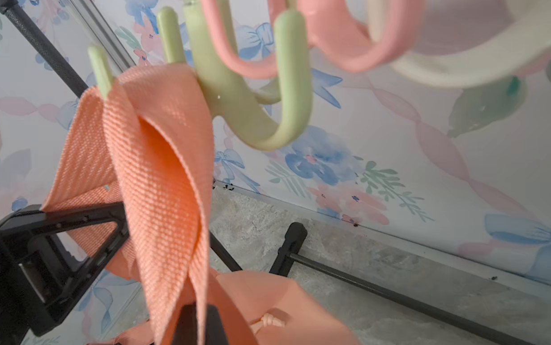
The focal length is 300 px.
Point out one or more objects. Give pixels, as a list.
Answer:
- pale green hook (241, 86)

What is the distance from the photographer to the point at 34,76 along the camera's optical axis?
506 millimetres

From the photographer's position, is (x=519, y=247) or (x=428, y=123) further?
(x=519, y=247)

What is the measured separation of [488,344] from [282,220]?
35.4 centimetres

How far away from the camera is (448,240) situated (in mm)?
539

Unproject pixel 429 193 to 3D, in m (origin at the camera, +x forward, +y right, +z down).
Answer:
(0.490, 0.208, 0.025)

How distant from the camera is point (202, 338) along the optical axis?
0.075 m

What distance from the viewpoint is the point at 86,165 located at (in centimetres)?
15.5

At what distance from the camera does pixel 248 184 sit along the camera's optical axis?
2.574 feet

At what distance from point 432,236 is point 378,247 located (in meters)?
0.082

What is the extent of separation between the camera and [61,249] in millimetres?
168

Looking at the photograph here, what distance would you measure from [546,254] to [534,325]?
0.266 feet

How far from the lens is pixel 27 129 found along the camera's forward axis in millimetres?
511

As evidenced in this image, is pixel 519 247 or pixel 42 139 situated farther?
pixel 42 139

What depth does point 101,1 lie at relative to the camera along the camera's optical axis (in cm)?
53.7

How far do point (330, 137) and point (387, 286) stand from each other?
236 mm

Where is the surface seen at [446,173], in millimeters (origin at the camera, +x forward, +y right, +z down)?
(448, 209, -1)

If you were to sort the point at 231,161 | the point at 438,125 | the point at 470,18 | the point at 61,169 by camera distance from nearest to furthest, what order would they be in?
1. the point at 61,169
2. the point at 470,18
3. the point at 438,125
4. the point at 231,161
